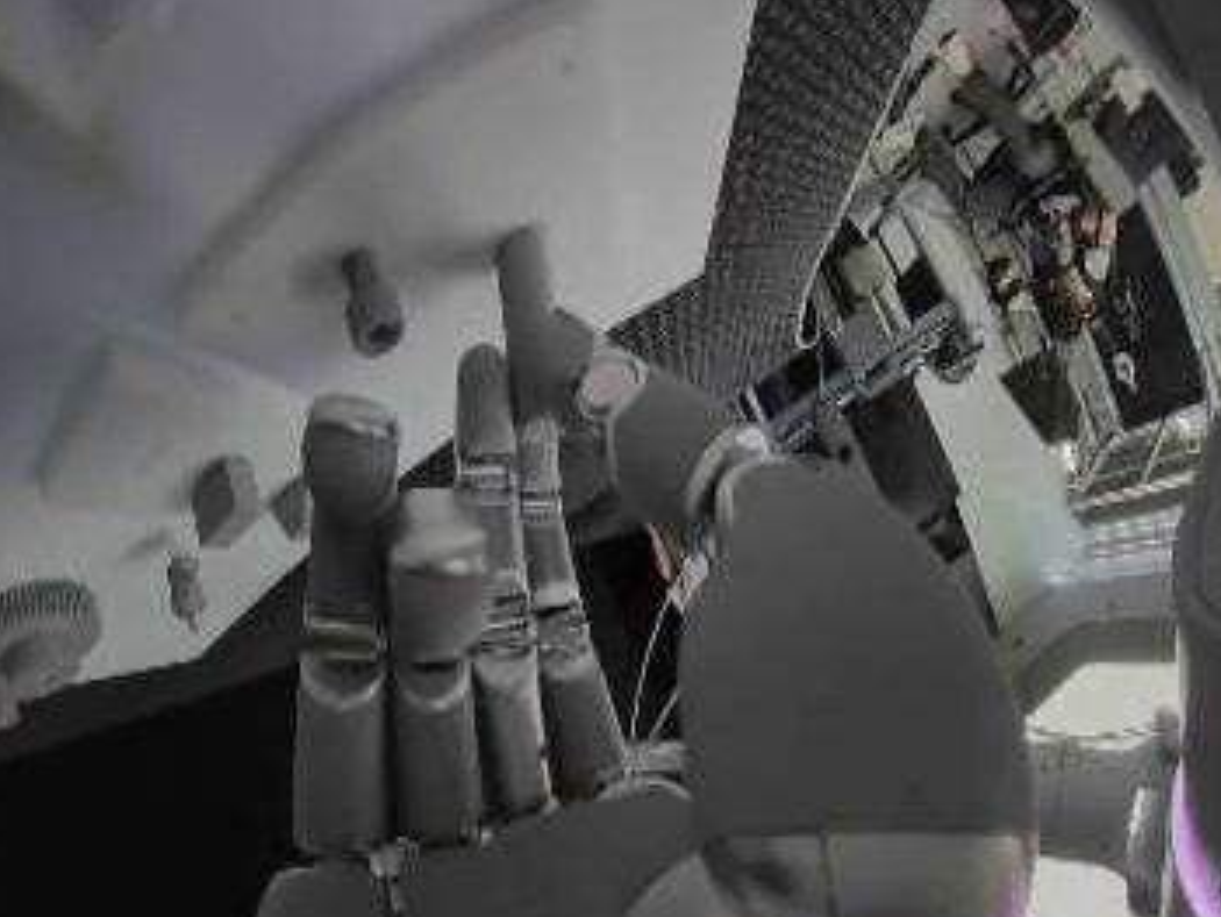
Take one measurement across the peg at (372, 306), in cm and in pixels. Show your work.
Actual size ≈ 2.3 cm
Opposite edges: (366, 247), (379, 358)
Size in pixels = √((379 − 366)² + (358 − 247)²) = 112 px
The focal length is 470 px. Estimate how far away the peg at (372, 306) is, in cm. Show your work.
Distance from the camera = focal length × actual size ÷ size in pixels = 470 × 2.3 ÷ 112 = 9.7 cm
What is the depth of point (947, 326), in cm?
108.9
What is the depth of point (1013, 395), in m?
2.405
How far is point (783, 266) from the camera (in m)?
0.304
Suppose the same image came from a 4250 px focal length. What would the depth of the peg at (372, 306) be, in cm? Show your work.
Distance from the camera = focal length × actual size ÷ size in pixels = 4250 × 2.3 ÷ 112 = 87.3 cm
